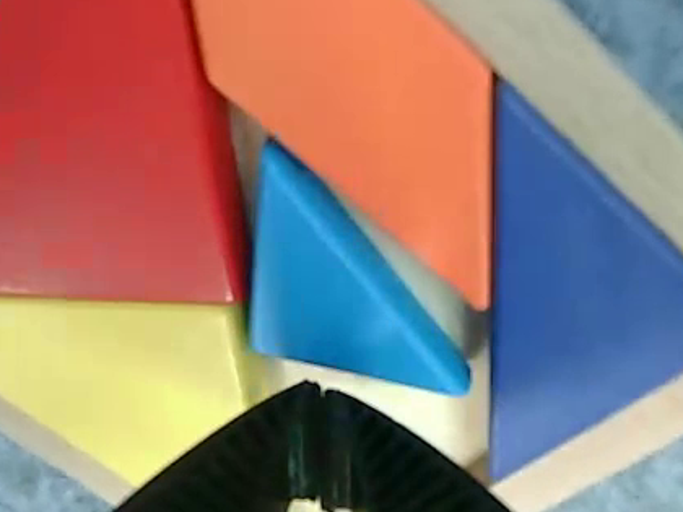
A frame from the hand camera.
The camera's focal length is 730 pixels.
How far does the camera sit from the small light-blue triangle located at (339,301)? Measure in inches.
Estimated at 4.2 in.
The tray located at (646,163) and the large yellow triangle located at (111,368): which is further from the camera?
The large yellow triangle is farther.
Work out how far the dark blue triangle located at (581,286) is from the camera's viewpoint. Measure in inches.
Its depth is about 3.9 in.
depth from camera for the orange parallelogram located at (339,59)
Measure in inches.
Its depth is about 3.6 in.
